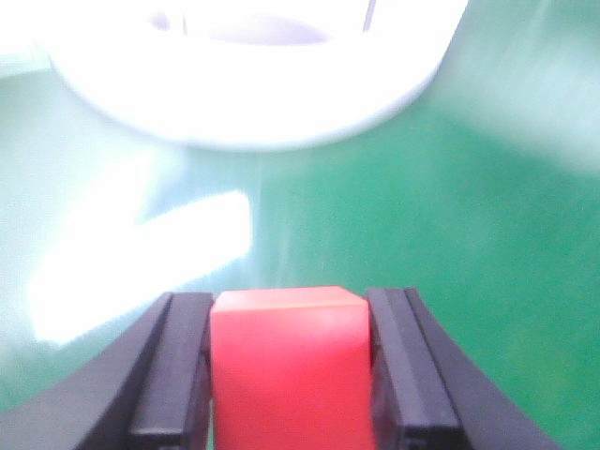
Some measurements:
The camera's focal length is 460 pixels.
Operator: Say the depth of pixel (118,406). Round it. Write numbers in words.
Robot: seven centimetres
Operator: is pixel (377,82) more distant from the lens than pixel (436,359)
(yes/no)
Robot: yes
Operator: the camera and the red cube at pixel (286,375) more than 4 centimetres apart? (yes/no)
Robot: yes
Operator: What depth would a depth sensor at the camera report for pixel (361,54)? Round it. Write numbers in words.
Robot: forty-four centimetres
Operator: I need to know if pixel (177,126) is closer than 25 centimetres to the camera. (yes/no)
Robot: no
